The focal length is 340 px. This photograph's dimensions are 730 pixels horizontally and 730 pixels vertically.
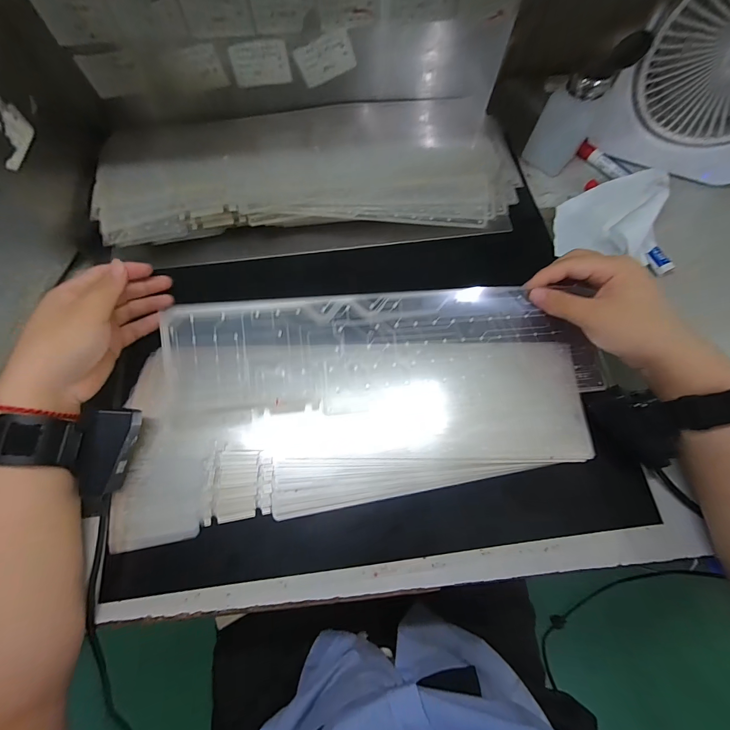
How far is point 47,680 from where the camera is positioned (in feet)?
0.784

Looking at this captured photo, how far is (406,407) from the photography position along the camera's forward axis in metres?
0.322

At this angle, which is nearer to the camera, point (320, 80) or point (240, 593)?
point (240, 593)

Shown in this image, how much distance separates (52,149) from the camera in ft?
1.091

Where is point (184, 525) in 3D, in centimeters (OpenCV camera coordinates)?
(-15.5, 13.9, 29.3)

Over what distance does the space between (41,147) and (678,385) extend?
600 mm

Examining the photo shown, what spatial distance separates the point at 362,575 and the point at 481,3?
549mm

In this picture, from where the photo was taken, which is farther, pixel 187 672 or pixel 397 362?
pixel 187 672

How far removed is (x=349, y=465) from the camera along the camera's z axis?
30.5cm

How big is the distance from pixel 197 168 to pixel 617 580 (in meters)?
0.819

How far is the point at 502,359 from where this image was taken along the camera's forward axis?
33.6 cm

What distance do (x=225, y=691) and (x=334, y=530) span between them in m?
0.352

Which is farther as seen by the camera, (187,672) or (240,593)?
(187,672)

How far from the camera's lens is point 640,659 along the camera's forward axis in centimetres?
50.3

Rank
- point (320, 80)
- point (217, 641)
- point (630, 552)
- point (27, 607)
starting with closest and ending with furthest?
point (27, 607), point (630, 552), point (320, 80), point (217, 641)

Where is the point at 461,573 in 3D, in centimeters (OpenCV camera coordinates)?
(8.1, 17.5, 28.5)

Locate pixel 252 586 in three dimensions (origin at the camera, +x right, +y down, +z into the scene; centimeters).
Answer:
(-9.3, 18.3, 27.9)

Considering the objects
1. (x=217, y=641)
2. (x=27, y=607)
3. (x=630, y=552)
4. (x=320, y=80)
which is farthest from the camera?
(x=217, y=641)

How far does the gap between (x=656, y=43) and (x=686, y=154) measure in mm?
151

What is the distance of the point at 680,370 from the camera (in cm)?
26.9

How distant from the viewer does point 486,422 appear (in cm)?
32.0

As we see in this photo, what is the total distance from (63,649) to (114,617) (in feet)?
0.113

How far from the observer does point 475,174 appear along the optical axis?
37.4cm
